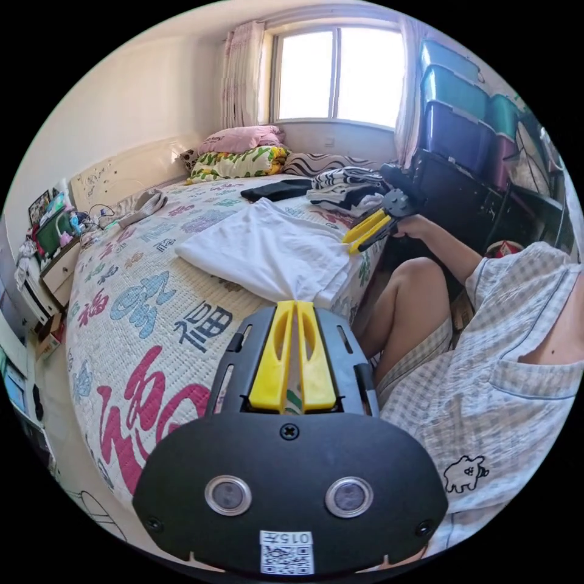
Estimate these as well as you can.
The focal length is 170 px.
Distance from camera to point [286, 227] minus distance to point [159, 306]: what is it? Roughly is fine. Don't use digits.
One hundred seventy-two millimetres.
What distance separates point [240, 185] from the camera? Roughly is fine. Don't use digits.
Eight hundred ninety-nine millimetres.
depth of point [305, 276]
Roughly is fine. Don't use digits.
Two hundred eighty-six millimetres.
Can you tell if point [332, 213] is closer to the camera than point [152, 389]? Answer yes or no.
No.
